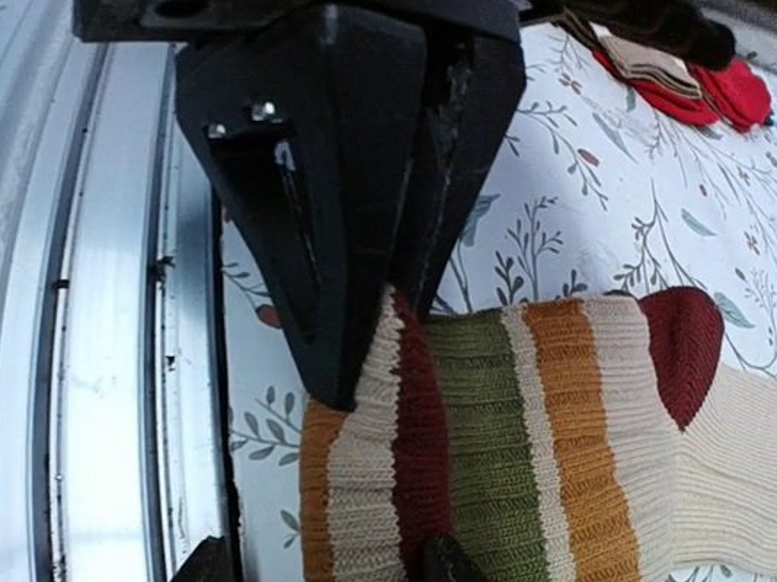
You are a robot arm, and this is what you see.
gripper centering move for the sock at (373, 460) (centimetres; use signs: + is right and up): [+0.9, +2.1]
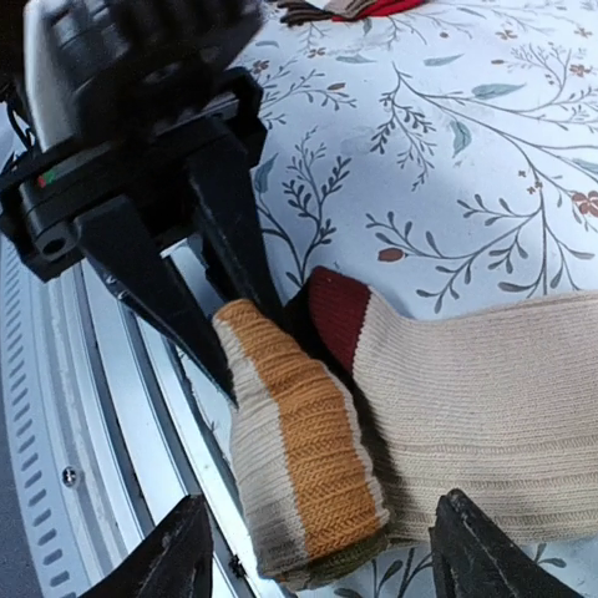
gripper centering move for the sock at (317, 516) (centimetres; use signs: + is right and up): [-0.1, -0.2]
